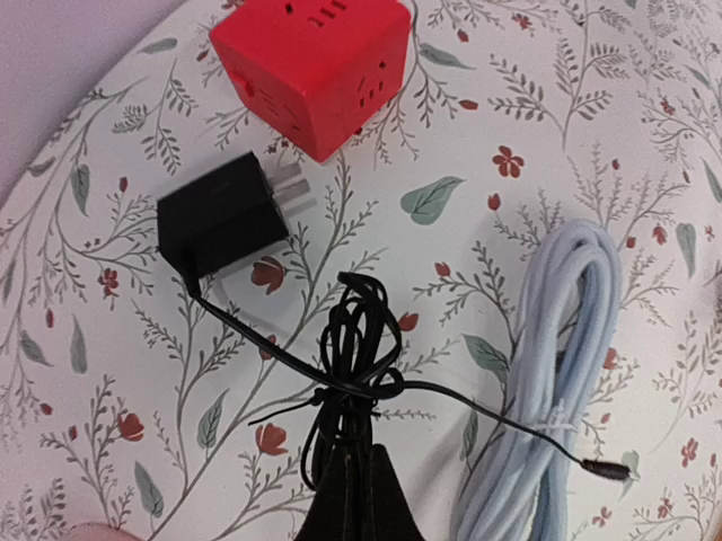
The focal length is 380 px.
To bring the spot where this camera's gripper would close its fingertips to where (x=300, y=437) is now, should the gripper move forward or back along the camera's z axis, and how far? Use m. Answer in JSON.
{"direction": "forward", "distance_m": 0.063}

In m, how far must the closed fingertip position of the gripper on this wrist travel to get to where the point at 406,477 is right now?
0.075

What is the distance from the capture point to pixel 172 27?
0.196m

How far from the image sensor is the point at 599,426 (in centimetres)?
15.3

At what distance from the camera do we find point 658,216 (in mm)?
170

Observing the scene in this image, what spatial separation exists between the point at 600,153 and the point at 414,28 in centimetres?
12.6

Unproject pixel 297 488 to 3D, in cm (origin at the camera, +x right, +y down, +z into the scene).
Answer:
(-2.7, 10.0, 15.1)

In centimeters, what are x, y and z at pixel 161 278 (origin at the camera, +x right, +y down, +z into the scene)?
(-9.4, 0.7, 16.8)

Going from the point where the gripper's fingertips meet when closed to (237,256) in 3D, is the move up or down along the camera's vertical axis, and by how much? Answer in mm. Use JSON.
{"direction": "up", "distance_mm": 56}

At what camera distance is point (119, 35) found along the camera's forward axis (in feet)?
0.604

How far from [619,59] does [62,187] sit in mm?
360

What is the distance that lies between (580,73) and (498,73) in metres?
0.058

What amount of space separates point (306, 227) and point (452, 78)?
0.111 m

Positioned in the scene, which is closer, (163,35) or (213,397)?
(213,397)

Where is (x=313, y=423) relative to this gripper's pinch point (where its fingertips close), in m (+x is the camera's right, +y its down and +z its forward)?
(-0.020, 0.016, 0.064)

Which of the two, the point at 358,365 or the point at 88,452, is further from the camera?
the point at 88,452

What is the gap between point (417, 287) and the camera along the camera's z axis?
166 mm

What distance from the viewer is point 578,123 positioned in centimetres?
18.0

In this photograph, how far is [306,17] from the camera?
4.90 inches

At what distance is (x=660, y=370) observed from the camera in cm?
15.6

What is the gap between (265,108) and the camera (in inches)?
6.29

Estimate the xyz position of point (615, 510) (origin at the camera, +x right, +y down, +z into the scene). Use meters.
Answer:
(0.137, 0.130, 0.144)

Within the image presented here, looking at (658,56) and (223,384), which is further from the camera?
(658,56)

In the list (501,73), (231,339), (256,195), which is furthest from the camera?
(501,73)

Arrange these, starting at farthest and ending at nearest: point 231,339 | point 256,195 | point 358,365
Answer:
point 231,339 > point 256,195 > point 358,365

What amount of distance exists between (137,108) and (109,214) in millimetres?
65

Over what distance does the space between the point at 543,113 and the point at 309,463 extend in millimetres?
210
